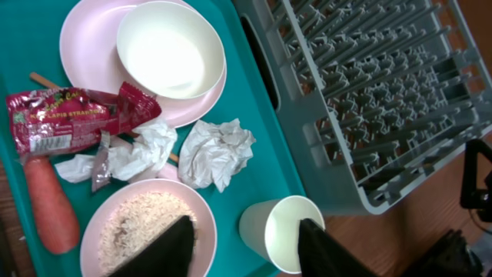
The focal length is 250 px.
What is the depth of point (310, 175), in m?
0.35
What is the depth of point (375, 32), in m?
0.53
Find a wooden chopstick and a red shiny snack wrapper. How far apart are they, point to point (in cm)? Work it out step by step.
Wooden chopstick: at (34, 76), depth ≈ 25.2 cm
Red shiny snack wrapper: at (60, 116), depth ≈ 24.2 cm
Offset across the image ≈ 5.4 cm
Depth offset = 25.2 − 24.2 = 1.0 cm
Total distance = √(offset across the image² + depth offset²) = √(5.4² + 1.0²) = 5.5 cm
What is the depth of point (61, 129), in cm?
23.9
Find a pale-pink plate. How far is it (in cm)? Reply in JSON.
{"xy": [96, 72], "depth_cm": 27.8}
